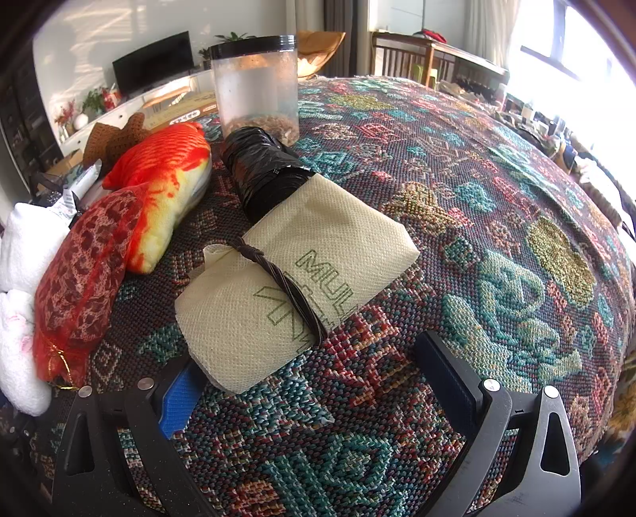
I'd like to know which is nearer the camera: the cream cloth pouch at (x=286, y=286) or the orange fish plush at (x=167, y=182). The cream cloth pouch.
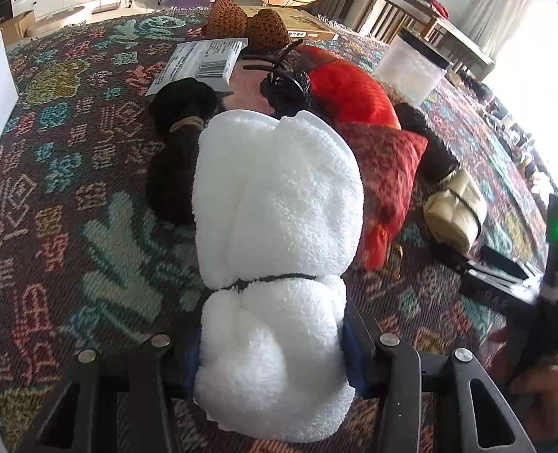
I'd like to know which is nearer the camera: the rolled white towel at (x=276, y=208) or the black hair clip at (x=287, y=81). The rolled white towel.
